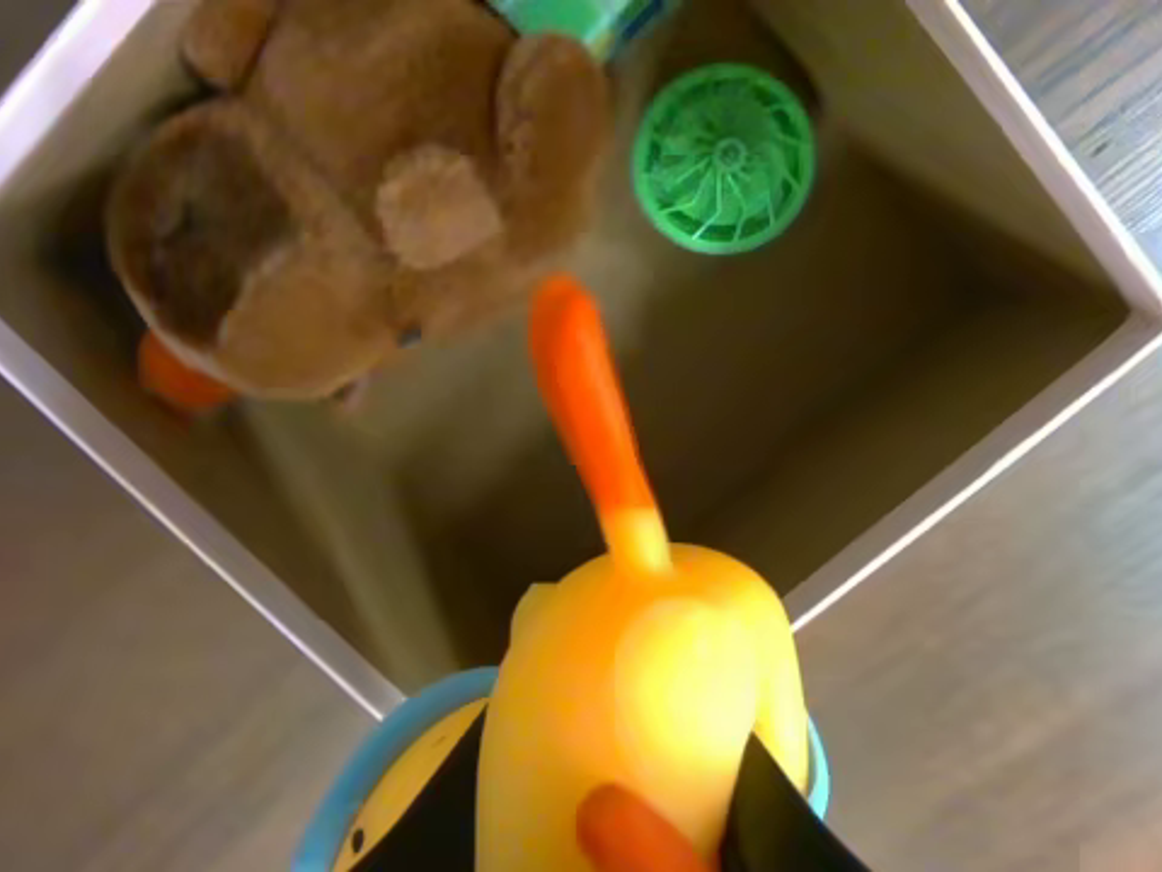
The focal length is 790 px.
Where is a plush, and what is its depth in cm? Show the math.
Pixel: (354, 202)
Endpoints: (110, 199), (589, 199)
Size in the image = 589 - 110 = 479 px
Physical size: about 10.4 cm
Depth = focal length * physical size / size in the image = 790 * 10.4 / 479 = 17.2 cm
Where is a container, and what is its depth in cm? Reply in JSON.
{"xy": [860, 359], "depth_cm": 25.7}
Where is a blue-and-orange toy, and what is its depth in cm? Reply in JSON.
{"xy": [640, 698], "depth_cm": 6.8}
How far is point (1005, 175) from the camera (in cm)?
16.7
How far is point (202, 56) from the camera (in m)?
0.167
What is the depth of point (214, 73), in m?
0.168
